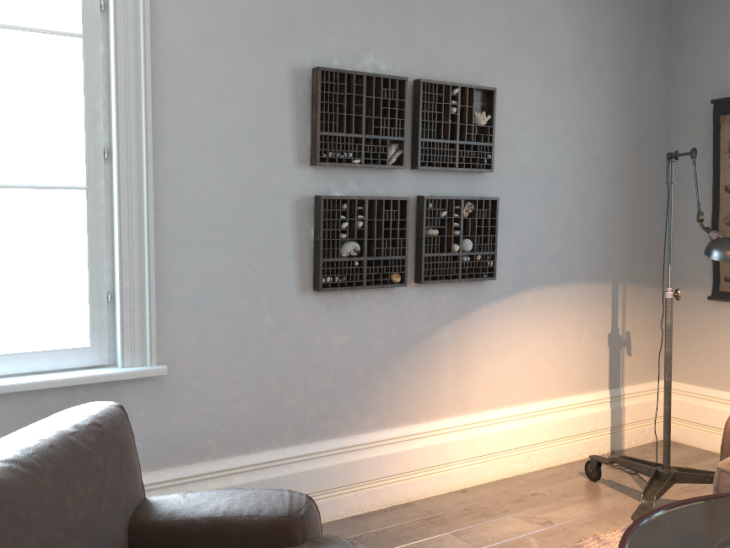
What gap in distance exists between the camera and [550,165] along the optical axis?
4018 millimetres

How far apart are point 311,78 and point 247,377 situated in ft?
4.27

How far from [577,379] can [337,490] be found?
162 cm

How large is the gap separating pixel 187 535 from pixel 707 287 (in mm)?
3441

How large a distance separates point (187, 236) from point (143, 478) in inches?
37.7

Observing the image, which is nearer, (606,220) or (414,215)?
(414,215)

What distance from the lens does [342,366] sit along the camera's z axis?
3377mm

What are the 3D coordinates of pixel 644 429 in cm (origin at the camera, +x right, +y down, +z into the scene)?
(166, 92, 449)

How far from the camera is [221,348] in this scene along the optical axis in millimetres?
3058

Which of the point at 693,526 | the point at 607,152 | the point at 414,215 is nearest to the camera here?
the point at 693,526

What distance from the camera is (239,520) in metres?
2.05

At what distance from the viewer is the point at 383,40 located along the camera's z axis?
11.2 ft

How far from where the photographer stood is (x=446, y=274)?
3598mm

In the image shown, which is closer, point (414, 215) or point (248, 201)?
point (248, 201)

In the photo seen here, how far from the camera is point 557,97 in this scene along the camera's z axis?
4.02 metres

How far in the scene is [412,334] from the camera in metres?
3.58

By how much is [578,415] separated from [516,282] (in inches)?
34.5

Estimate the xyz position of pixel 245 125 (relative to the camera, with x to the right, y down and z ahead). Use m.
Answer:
(-0.49, -0.61, 3.06)

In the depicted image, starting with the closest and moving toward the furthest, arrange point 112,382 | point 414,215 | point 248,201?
point 112,382, point 248,201, point 414,215

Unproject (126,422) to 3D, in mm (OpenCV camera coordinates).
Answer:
(-702, 436, 2196)

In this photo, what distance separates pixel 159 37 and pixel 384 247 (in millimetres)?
1295

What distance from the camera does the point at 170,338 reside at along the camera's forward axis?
294cm

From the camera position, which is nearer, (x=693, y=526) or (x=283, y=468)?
(x=693, y=526)
